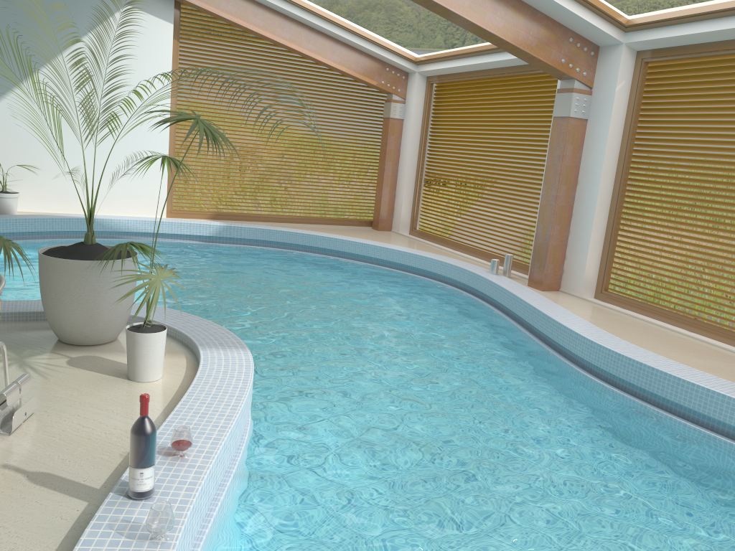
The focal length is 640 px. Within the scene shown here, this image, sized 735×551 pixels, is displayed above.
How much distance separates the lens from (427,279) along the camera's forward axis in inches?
376

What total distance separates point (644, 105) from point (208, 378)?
250 inches

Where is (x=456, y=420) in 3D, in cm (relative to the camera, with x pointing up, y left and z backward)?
(-103, -63, -453)

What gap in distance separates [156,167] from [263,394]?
7463 mm

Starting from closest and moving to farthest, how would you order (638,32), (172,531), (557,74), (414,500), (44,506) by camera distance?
(172,531) < (44,506) < (414,500) < (638,32) < (557,74)

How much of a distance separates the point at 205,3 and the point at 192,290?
18.2 feet

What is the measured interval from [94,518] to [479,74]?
9.46 m

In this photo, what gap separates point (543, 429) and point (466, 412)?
56cm

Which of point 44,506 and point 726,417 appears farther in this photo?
point 726,417

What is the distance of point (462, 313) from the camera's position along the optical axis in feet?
25.1

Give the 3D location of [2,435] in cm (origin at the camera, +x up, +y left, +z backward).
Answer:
(-79, 181, -315)

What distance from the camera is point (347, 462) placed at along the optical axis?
12.4 feet

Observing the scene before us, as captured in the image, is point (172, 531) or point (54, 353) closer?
point (172, 531)

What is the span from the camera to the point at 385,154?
1234 cm

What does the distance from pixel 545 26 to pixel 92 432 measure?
6.49m

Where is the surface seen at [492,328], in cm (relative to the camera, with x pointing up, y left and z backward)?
(-60, -140, -711)

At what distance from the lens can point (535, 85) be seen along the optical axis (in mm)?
9601

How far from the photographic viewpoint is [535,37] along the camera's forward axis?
24.0 ft

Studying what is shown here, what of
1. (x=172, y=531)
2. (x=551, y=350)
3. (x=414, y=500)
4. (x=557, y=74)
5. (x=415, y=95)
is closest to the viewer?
(x=172, y=531)

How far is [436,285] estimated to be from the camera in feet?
30.0

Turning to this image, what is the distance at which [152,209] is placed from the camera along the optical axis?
36.4ft

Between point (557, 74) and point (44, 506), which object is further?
point (557, 74)

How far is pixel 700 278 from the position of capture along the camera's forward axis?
22.9 ft
